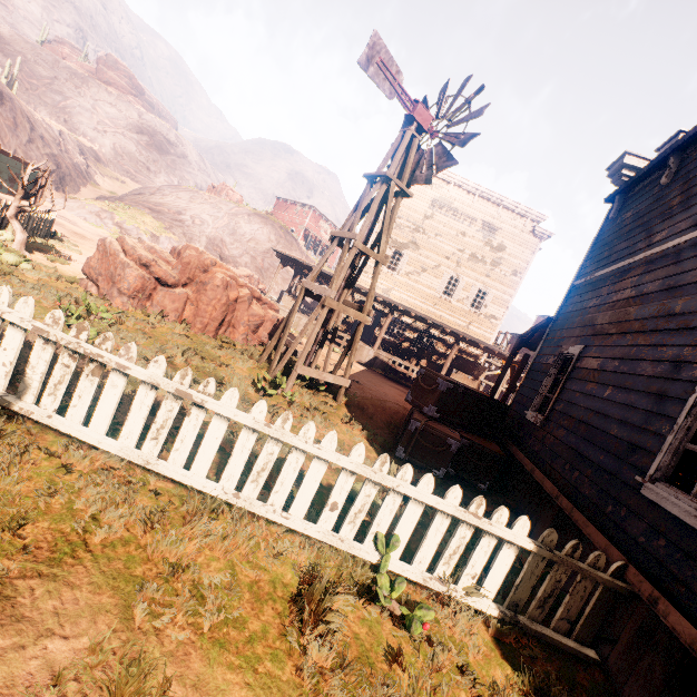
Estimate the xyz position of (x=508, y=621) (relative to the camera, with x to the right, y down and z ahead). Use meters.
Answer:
(1.50, 2.57, 3.36)

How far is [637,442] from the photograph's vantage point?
413 centimetres

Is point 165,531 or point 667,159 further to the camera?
point 667,159

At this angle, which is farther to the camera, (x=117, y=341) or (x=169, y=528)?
(x=117, y=341)

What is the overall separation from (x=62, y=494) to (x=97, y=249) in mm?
7977

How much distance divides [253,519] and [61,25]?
4373 inches

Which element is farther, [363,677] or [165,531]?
[165,531]

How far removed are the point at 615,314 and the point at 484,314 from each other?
1787cm

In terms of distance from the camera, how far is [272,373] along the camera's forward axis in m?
8.58

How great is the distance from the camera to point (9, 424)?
10.3 feet

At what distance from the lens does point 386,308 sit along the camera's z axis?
23.5m

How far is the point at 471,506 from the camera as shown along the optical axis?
338 cm

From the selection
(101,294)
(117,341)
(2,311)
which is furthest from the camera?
(101,294)

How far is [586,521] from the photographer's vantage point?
4190mm

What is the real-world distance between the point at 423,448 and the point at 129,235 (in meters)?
28.1

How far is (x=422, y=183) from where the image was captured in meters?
8.63

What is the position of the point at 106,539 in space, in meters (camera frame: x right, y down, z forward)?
(-1.72, 1.35, 2.51)

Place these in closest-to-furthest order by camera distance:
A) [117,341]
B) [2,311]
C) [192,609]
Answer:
[192,609], [2,311], [117,341]

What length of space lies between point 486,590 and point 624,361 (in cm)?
382

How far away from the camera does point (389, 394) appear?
1359 cm

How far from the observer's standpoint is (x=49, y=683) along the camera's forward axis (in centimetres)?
164

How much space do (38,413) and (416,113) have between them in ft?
29.6

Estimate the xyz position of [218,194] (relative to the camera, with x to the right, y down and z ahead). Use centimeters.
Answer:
(-1521, -1807, 4163)
